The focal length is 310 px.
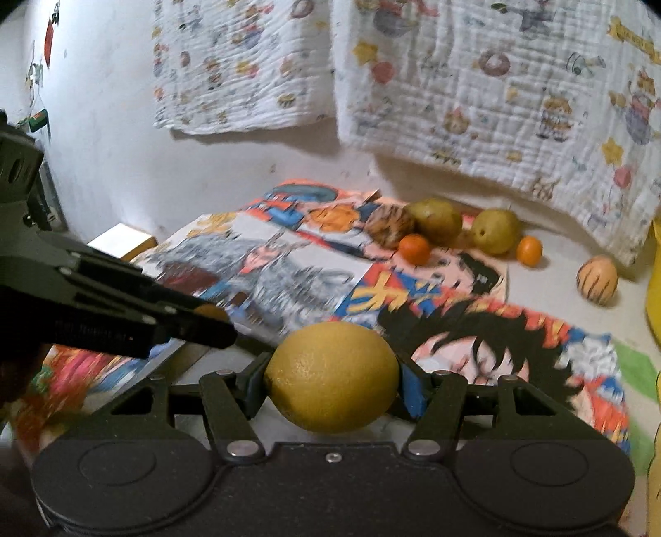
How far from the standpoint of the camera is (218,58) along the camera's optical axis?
1.378ft

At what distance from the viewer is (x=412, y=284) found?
293mm

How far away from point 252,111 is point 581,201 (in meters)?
0.51

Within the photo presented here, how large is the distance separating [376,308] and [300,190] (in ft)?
0.90

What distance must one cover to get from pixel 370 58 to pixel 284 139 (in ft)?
0.77

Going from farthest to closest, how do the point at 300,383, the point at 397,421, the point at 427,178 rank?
1. the point at 427,178
2. the point at 397,421
3. the point at 300,383

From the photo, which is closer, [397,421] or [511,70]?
[397,421]

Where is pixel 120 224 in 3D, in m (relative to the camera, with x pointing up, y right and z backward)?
(0.256, -0.910, -1.068)

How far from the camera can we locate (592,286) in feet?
0.81

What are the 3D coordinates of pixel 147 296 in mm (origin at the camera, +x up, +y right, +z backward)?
(-8, -130, -187)

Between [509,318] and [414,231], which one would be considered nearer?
[509,318]

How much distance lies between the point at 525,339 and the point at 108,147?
4.240 feet

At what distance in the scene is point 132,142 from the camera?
0.72m

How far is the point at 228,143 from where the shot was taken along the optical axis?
1.783 ft

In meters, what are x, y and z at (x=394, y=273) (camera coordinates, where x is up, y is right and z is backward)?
(0.011, 0.060, -0.305)

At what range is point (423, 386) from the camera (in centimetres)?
9.7

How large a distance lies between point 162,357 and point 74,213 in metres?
2.10

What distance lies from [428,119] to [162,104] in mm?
606

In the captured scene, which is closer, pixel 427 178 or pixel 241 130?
pixel 427 178

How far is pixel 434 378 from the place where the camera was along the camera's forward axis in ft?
0.32

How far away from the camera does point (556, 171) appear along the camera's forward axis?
27.0cm

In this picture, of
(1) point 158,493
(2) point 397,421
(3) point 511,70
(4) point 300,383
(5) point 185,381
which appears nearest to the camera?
(1) point 158,493

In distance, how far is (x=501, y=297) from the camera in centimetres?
26.9
